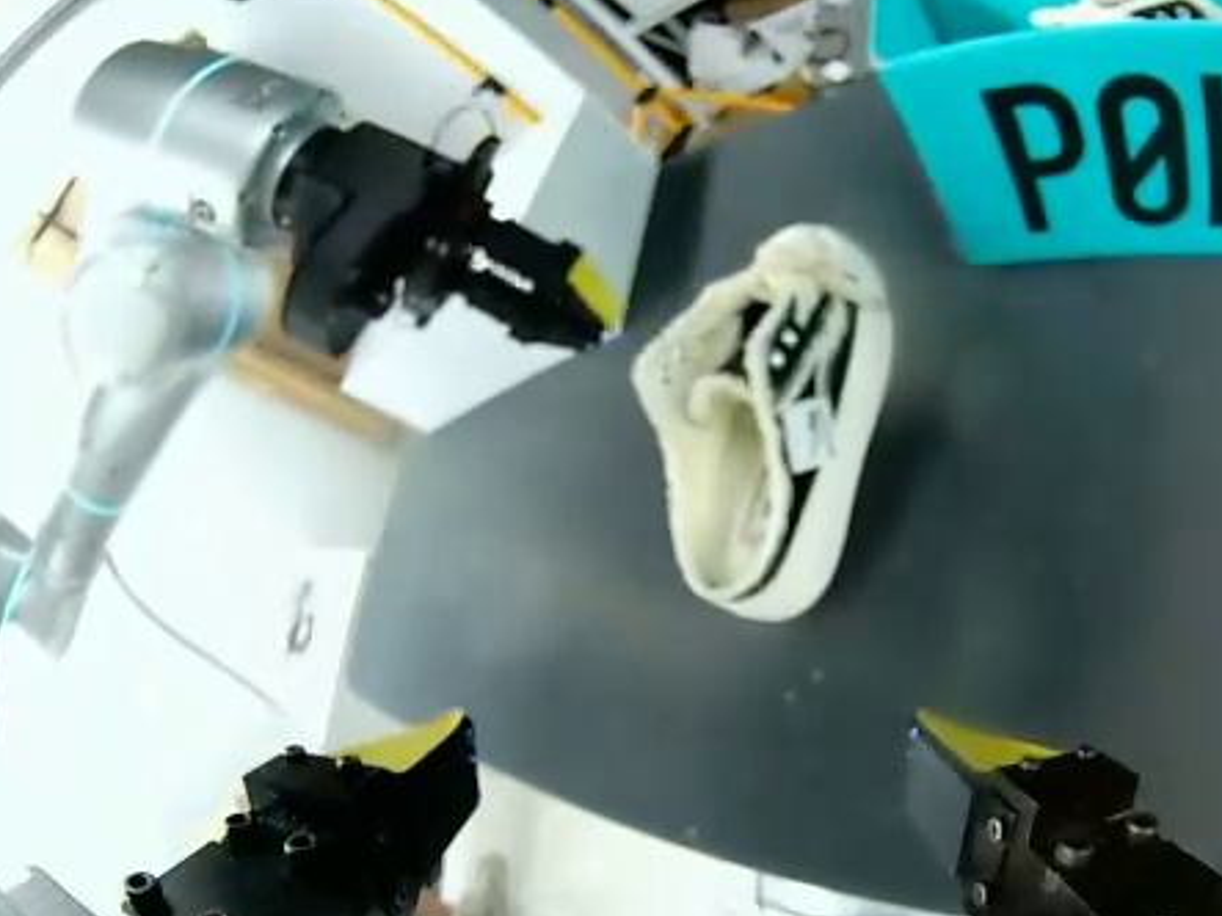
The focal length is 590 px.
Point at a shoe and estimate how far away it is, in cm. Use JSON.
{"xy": [762, 384], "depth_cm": 27.4}
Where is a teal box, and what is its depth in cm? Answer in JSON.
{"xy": [1038, 142], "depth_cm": 21.2}
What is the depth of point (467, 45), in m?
1.479
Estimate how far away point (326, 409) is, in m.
1.259
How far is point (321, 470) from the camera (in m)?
1.335
